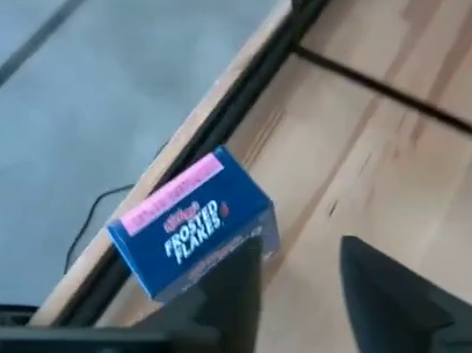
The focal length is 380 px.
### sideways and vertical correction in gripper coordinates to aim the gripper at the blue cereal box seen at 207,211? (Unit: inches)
It's 1.7 in left and 0.8 in down in the gripper's frame.

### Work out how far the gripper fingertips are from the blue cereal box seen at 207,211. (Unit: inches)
Looks like 3.6 in.

